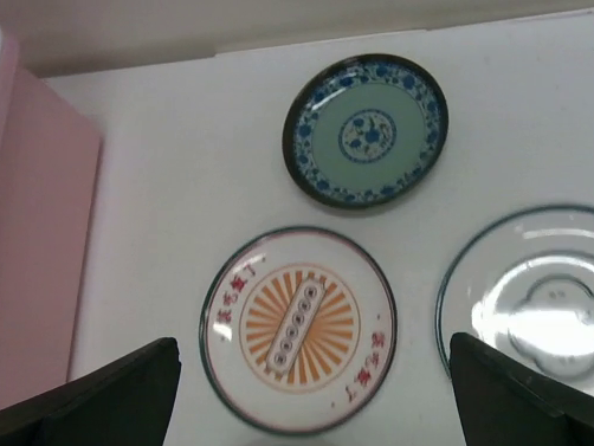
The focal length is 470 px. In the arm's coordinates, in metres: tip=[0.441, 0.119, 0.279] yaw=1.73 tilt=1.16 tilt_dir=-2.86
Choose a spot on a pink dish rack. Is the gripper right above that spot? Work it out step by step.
Pink dish rack: at (24, 152)
Going straight down, the gripper lands at: (411, 386)
Gap right in the picture ≈ -0.330 m
Gap up in the picture ≈ 0.217 m
Picture right, in the arm's axes = (cos(yaw), sin(yaw)) = (cos(1.73), sin(1.73)) = (-0.159, 0.987)
Picture up, in the arm's axes = (-sin(yaw), cos(yaw)) = (-0.987, -0.159)
Move = gap right × picture right + gap up × picture up = -0.330 × (-0.159, 0.987) + 0.217 × (-0.987, -0.159) = (-0.162, -0.360) m
Goal = tip + move = (0.441, 0.119) + (-0.162, -0.360) = (0.279, -0.241) m
Distance to move = √((-0.162)² + (-0.360)²) = 0.395 m
Lined up (within 0.02 m)? 0.395 ≥ 0.02, so no
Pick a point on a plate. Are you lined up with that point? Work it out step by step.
Plate: at (366, 128)
Going straight down, the gripper lands at: (411, 386)
Gap right in the picture ≈ -0.025 m
Gap up in the picture ≈ 0.231 m
Picture right, in the arm's axes = (cos(yaw), sin(yaw)) = (cos(1.73), sin(1.73)) = (-0.159, 0.987)
Picture up, in the arm's axes = (-sin(yaw), cos(yaw)) = (-0.987, -0.159)
Move = gap right × picture right + gap up × picture up = -0.025 × (-0.159, 0.987) + 0.231 × (-0.987, -0.159) = (-0.224, -0.061) m
Goal = tip + move = (0.441, 0.119) + (-0.224, -0.061) = (0.217, 0.058) m
Distance to move = √((-0.224)² + (-0.061)²) = 0.232 m
Lined up (within 0.02 m)? 0.232 ≥ 0.02, so no
